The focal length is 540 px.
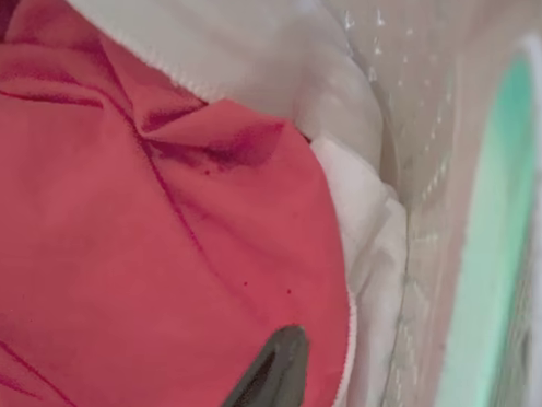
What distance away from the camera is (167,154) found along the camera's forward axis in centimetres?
16.2

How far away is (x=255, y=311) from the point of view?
0.468ft

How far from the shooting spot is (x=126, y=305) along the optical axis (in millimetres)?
148

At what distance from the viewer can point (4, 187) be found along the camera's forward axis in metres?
0.156

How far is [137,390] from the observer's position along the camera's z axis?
0.149m

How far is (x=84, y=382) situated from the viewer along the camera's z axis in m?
0.151

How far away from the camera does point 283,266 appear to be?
0.142 m

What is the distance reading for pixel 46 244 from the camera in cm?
15.2
